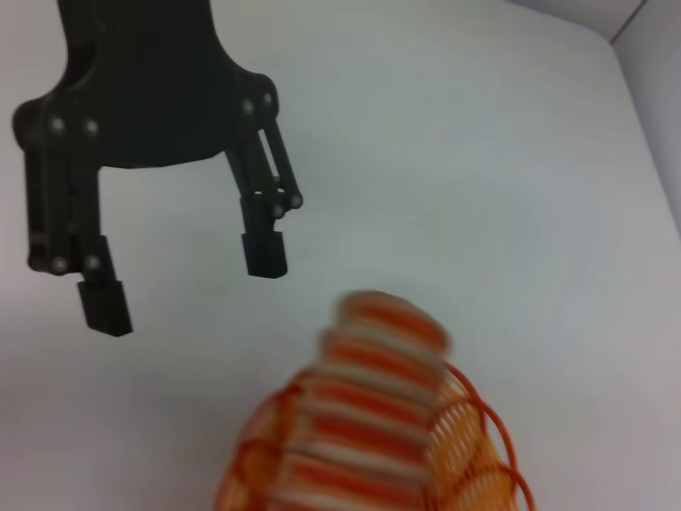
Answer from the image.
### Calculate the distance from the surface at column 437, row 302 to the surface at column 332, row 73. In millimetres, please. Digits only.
195

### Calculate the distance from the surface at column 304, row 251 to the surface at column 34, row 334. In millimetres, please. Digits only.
147

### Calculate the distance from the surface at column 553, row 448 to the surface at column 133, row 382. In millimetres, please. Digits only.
225

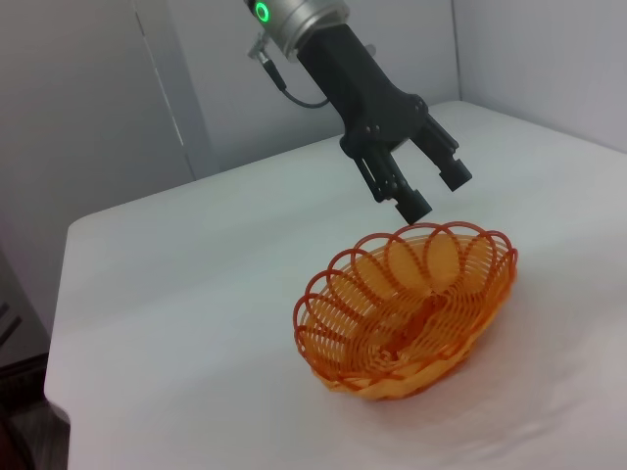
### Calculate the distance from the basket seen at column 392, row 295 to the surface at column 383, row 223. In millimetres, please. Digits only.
156

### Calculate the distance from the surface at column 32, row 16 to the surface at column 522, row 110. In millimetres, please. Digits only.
704

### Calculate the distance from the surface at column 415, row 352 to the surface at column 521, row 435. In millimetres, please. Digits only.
87

